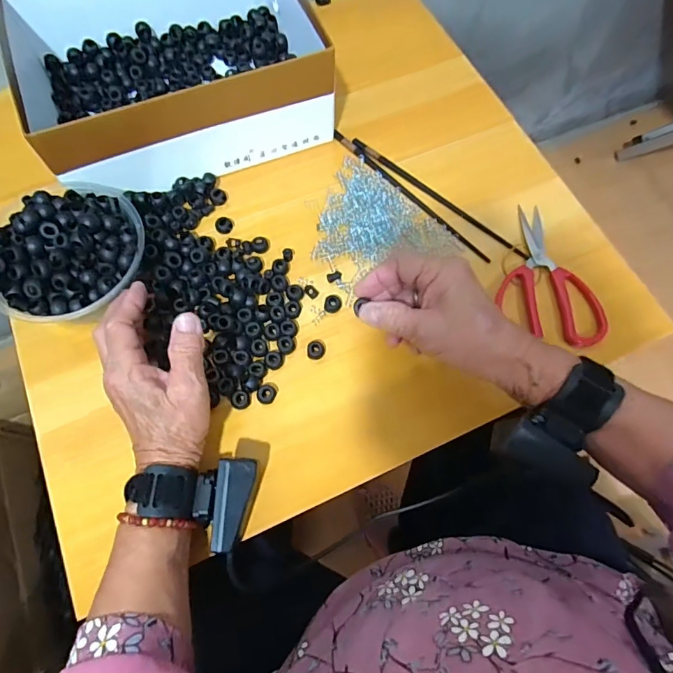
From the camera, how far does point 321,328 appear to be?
17.07 inches

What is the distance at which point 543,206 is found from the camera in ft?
1.629

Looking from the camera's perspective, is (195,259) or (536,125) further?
(536,125)

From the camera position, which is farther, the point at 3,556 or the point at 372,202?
the point at 3,556

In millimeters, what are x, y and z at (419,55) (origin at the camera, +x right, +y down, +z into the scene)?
(108, -365, 582)

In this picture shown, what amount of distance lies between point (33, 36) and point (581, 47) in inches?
39.32

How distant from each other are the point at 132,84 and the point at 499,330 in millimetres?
505

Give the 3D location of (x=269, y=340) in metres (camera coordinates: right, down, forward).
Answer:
(-0.065, 0.004, 0.423)

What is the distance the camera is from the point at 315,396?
409 millimetres

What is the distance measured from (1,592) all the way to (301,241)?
2.204 feet

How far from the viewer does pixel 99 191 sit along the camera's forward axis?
0.444 meters

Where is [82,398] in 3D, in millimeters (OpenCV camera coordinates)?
(-245, 60, 422)

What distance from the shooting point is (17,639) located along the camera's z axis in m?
0.638

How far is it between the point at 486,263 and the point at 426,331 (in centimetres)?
18.5

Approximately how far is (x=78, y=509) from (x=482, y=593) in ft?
1.099

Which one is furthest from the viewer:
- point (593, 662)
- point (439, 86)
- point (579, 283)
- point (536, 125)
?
point (536, 125)

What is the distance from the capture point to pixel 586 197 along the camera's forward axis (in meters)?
1.215

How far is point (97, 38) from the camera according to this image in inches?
20.59

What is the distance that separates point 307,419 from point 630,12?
1073 mm

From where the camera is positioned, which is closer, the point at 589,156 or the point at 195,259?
the point at 195,259

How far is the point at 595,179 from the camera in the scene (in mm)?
1205

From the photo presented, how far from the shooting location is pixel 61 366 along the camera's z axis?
0.422 meters

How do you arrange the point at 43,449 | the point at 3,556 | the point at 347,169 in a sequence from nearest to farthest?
the point at 43,449 < the point at 347,169 < the point at 3,556
